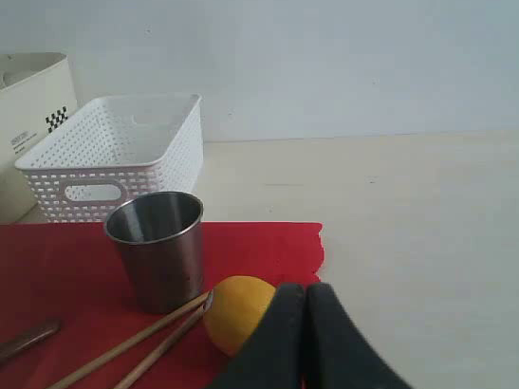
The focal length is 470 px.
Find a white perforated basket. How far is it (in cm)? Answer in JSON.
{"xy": [129, 146], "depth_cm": 65.5}
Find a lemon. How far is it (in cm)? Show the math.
Pixel: (241, 296)
Edge pixels: (214, 343), (253, 277)
Span in pixels = sqrt((253 - 214)^2 + (343 - 277)^2) = 77 px
Physical span: about 5.2 cm
Distance = focal length * physical span / span in pixels = 470 * 5.2 / 77 = 31.7 cm
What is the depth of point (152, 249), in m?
0.34
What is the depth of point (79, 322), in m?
0.38
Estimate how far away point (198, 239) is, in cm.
37.7
